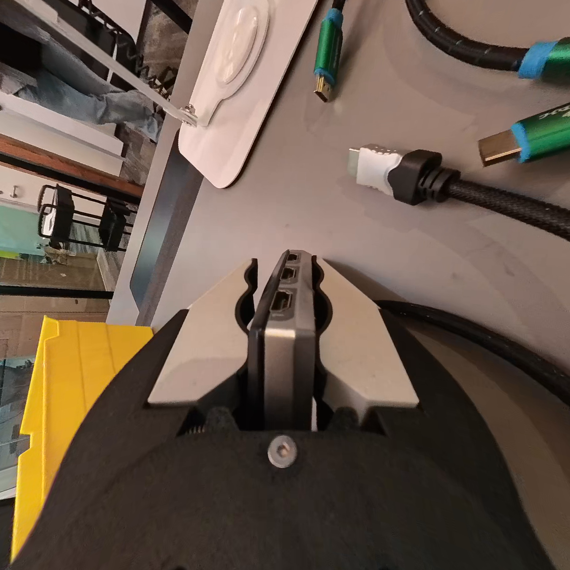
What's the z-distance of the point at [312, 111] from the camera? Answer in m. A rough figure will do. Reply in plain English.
In this image, the depth of the point at [312, 111] is roughly 0.17 metres.

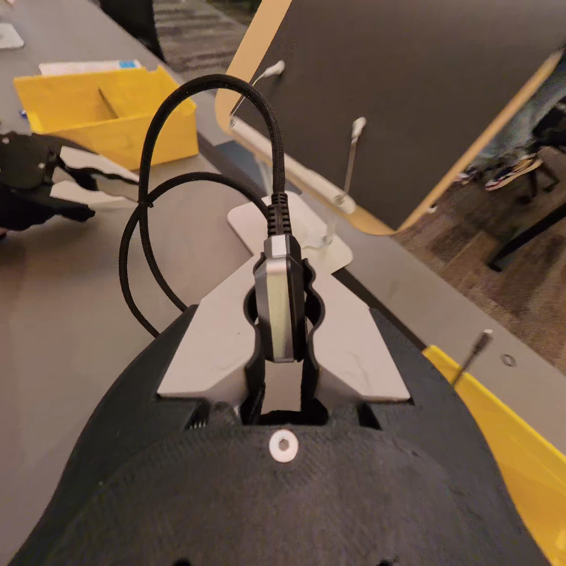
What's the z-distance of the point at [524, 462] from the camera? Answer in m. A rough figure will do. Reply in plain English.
In this image, the depth of the point at [524, 462] is roughly 0.25 metres.

